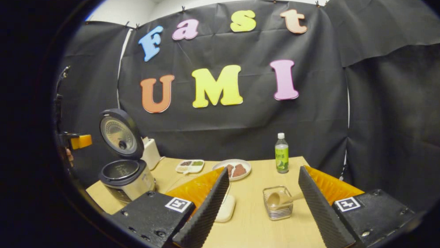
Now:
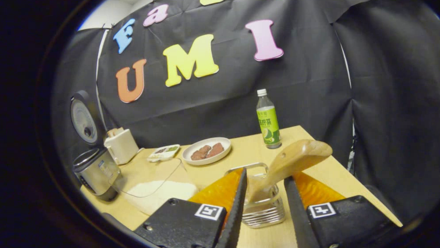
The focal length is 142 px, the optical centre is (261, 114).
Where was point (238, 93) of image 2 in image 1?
[256, 124]
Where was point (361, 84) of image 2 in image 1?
[357, 126]
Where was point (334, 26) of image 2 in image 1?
[346, 70]
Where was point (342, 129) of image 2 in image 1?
[335, 159]
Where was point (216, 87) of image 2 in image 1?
[238, 116]
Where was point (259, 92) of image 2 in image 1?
[279, 134]
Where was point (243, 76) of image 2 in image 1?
[263, 111]
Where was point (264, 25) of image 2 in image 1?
[286, 65]
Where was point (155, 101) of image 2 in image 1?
[179, 117]
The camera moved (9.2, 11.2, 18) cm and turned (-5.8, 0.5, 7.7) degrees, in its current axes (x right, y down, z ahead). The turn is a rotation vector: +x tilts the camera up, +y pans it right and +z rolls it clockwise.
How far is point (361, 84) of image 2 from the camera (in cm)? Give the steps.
Same point in image 1: (357, 126)
Lens distortion: too large to triangulate
Depth ≈ 65.9 cm
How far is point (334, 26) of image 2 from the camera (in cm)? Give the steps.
Same point in image 1: (346, 70)
Lens distortion: too large to triangulate
Depth ≈ 64.9 cm
